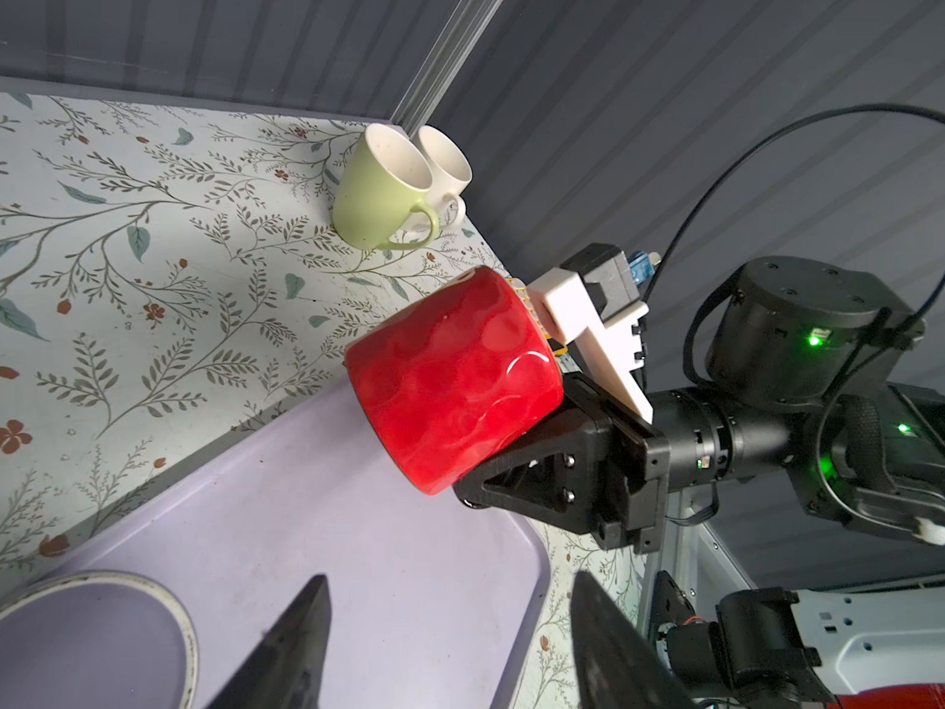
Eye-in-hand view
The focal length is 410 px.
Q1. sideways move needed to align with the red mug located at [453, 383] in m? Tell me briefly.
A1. For the red mug located at [453, 383]: 0.003 meters to the right.

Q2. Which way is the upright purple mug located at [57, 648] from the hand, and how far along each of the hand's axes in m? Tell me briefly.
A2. The move is 0.131 meters to the left, 0.053 meters down and 0.022 meters forward.

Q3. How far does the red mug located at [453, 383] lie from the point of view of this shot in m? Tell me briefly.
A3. It's roughly 0.180 meters from the lens.

